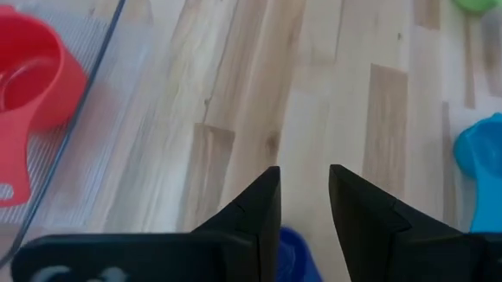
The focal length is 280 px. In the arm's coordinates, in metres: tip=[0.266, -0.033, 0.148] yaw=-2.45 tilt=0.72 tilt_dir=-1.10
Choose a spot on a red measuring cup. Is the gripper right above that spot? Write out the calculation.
Red measuring cup: pixel (42, 77)
Where the gripper would land: (258, 209)
Gap right in the picture ≈ -0.201 m
Gap up in the picture ≈ 0.111 m
Picture right, in the arm's axes = (cos(yaw), sin(yaw)) = (cos(-2.45), sin(-2.45)) = (-0.770, -0.638)
Picture up, in the arm's axes = (-sin(yaw), cos(yaw)) = (0.638, -0.770)
Move = gap right × picture right + gap up × picture up = -0.201 × (-0.770, -0.638) + 0.111 × (0.638, -0.770) = (0.226, 0.043) m
Target = tip + move = (0.266, -0.033) + (0.226, 0.043) = (0.492, 0.010) m
Distance to move = √(0.226² + 0.043²) = 0.230 m
Lined up (within 0.02 m)? 0.230 ≥ 0.02, so no
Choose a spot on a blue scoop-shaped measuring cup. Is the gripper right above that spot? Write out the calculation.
Blue scoop-shaped measuring cup: pixel (490, 149)
Where the gripper would land: (258, 209)
Gap right in the picture ≈ 0.257 m
Gap up in the picture ≈ 0.065 m
Picture right, in the arm's axes = (cos(yaw), sin(yaw)) = (cos(-2.45), sin(-2.45)) = (-0.770, -0.638)
Picture up, in the arm's axes = (-sin(yaw), cos(yaw)) = (0.638, -0.770)
Move = gap right × picture right + gap up × picture up = 0.257 × (-0.770, -0.638) + 0.065 × (0.638, -0.770) = (-0.156, -0.214) m
Target = tip + move = (0.266, -0.033) + (-0.156, -0.214) = (0.110, -0.247) m
Distance to move = √((-0.156)² + (-0.214)²) = 0.265 m
Lined up (within 0.02 m)? 0.265 ≥ 0.02, so no
